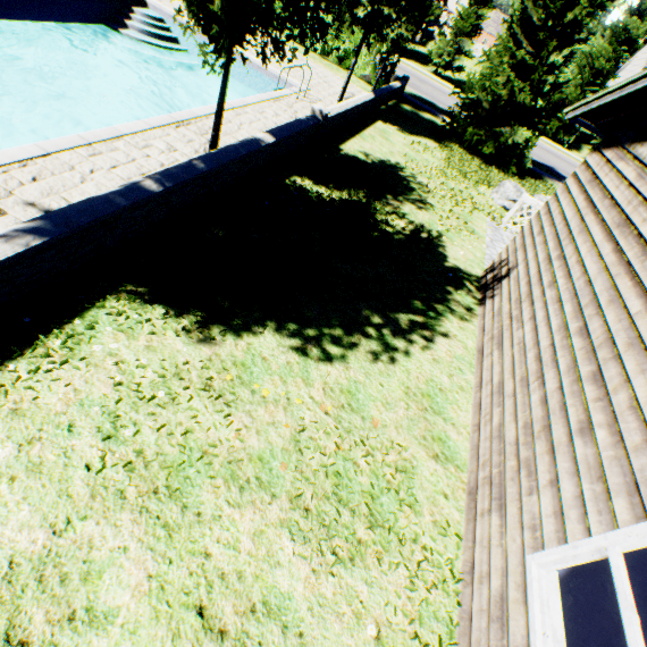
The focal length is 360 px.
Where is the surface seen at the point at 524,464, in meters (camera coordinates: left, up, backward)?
(-2.20, -1.55, -4.05)

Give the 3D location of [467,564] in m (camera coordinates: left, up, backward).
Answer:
(-1.56, -2.63, -4.00)

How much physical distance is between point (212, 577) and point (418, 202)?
1045 centimetres

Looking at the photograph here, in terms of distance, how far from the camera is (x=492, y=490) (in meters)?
4.30

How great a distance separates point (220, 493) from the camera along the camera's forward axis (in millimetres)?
3612

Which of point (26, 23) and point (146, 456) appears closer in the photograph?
point (146, 456)

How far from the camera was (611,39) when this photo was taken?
2783 centimetres

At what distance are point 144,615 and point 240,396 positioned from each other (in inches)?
84.8

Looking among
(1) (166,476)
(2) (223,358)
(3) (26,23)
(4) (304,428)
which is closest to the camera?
(1) (166,476)

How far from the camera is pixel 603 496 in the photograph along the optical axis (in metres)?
3.03

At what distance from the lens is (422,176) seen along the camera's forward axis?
12.8 m

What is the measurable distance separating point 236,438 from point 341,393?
161cm

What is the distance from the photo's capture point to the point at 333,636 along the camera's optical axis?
3.21 metres

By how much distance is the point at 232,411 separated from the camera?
423 cm

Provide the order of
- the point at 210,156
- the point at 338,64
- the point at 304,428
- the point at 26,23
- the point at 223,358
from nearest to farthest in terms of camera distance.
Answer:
the point at 304,428 → the point at 223,358 → the point at 210,156 → the point at 26,23 → the point at 338,64

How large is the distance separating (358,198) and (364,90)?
12.5 m

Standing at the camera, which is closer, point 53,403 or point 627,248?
point 53,403

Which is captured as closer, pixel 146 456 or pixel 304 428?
pixel 146 456

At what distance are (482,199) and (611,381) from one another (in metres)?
11.7

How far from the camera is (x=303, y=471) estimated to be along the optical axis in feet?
13.4

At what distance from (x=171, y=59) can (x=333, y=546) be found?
1778 cm

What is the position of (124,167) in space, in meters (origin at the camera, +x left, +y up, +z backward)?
(3.65, 2.85, -6.54)

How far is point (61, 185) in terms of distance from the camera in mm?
5608
